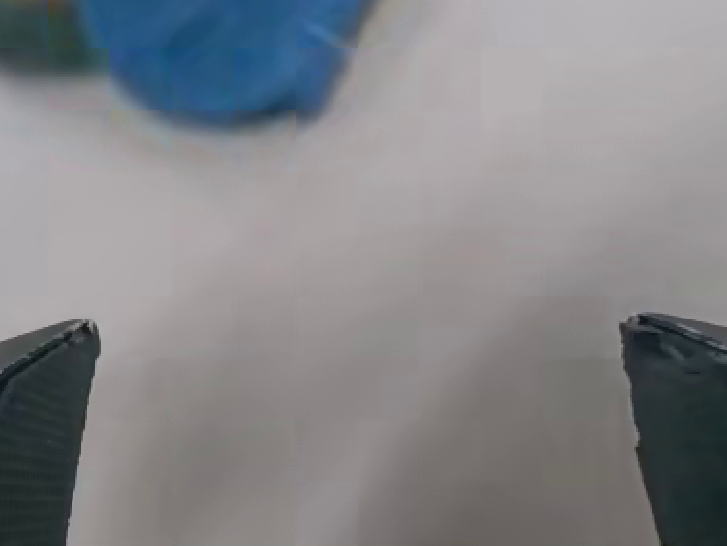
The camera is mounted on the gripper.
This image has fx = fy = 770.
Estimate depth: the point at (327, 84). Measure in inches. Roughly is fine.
About 7 inches
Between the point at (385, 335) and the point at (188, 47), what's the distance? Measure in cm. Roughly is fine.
About 9 centimetres
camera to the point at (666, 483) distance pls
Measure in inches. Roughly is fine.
About 4 inches
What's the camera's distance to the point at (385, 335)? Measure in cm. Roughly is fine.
About 14 centimetres
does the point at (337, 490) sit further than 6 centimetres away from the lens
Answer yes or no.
Yes
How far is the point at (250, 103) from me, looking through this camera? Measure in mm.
About 169 millimetres
